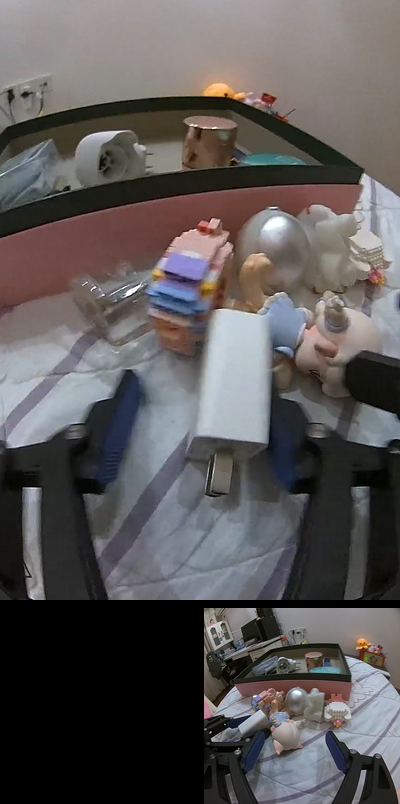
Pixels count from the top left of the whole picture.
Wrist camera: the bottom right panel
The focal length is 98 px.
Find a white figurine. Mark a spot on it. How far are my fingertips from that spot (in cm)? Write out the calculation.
Where the fingertips would meet: at (295, 733), depth ≈ 12.9 cm
White figurine: at (314, 706), depth ≈ 14.0 cm
Ahead = object depth - fingertip depth = 14.0 - 12.9 = 1.1 cm
Right of the fingertips ≈ 2.8 cm
Down from the fingertips ≈ -3.8 cm
Distance = √(ahead² + right² + down²) = √(1.1² + 2.8² + (-3.8)²) = 4.8 cm
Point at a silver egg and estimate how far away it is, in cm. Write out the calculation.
Location: (296, 701)
Edge pixels: (294, 714), (297, 687)
Size in pixels = √((297 - 294)² + (714 - 687)²) = 27 px
Physical size ≈ 4.7 cm
Depth = focal length · physical size / size in pixels = 98 · 4.7 / 27 = 17.1 cm
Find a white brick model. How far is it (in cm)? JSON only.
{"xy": [337, 713], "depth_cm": 13.4}
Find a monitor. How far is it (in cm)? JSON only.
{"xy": [252, 632], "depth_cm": 118.1}
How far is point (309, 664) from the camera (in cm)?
23.2
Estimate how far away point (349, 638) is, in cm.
87.5
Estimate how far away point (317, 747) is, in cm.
12.8
